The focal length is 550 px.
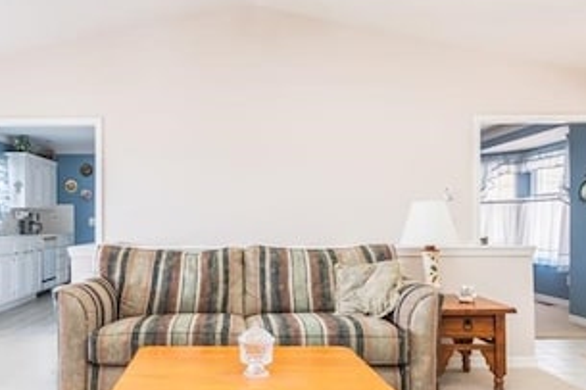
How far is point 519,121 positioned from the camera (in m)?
5.25

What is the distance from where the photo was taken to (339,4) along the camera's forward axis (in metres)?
4.78

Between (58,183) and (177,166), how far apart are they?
492cm

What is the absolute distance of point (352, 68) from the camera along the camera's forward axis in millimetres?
5177

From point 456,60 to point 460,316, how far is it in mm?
2738

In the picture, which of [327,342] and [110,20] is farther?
[110,20]

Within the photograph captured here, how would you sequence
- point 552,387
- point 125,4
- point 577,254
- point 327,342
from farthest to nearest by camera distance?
point 577,254 → point 125,4 → point 552,387 → point 327,342

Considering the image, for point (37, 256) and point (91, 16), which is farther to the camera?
point (37, 256)

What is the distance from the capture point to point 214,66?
506 cm

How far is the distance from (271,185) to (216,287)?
5.90ft

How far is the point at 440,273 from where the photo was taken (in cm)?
402

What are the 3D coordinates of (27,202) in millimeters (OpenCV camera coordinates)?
(-3820, 114, 7545)

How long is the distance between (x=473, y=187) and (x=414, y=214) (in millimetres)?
1654

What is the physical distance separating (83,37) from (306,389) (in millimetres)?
4185

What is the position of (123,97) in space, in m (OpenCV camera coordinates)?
(-1.55, -0.88, 4.93)

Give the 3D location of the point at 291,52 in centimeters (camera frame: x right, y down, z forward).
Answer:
(-4, -128, 514)

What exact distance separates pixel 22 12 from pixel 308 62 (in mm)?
2443

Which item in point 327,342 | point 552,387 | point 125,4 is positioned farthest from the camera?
point 125,4

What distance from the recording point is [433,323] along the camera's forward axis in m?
2.94

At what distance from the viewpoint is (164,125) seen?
4.96 m

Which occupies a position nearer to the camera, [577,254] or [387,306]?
[387,306]

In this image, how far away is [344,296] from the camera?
3.34m

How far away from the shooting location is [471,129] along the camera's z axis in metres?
5.20
